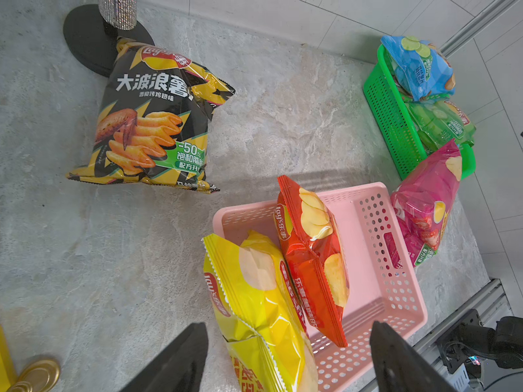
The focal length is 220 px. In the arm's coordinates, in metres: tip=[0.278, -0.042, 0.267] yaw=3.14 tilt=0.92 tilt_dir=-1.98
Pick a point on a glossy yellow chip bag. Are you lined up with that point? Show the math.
Glossy yellow chip bag: at (258, 315)
Spot straight below the gripper: (237, 313)
Offset right in the picture ≈ 0.016 m
Offset up in the picture ≈ -0.001 m
Picture right, in the arm's axes = (cos(yaw), sin(yaw)) = (cos(3.14), sin(3.14)) = (-1.000, 0.002)
Picture up, in the arm's axes = (-sin(yaw), cos(yaw)) = (-0.002, -1.000)
Move = offset right * picture right + offset up * picture up = 0.016 * (-1.000, 0.002) + (-0.001) * (-0.002, -1.000) = (-0.016, 0.001) m
Target = tip + move = (0.278, -0.042) + (-0.016, 0.001) = (0.262, -0.041) m
Length of the move = sqrt((-0.016)^2 + 0.001^2) = 0.016 m
Lined up (within 0.02 m)? 0.016 < 0.02, so yes
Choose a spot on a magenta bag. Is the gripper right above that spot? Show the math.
Magenta bag: at (422, 200)
Spot straight below the gripper: (237, 313)
Offset right in the picture ≈ 0.344 m
Offset up in the picture ≈ 0.161 m
Picture right, in the arm's axes = (cos(yaw), sin(yaw)) = (cos(3.14), sin(3.14)) = (-1.000, 0.002)
Picture up, in the arm's axes = (-sin(yaw), cos(yaw)) = (-0.002, -1.000)
Move = offset right * picture right + offset up * picture up = 0.344 * (-1.000, 0.002) + 0.161 * (-0.002, -1.000) = (-0.344, -0.160) m
Target = tip + move = (0.278, -0.042) + (-0.344, -0.160) = (-0.066, -0.202) m
Length of the move = sqrt((-0.344)^2 + (-0.160)^2) = 0.379 m
Lined up (within 0.02 m)? 0.379 >= 0.02, so no
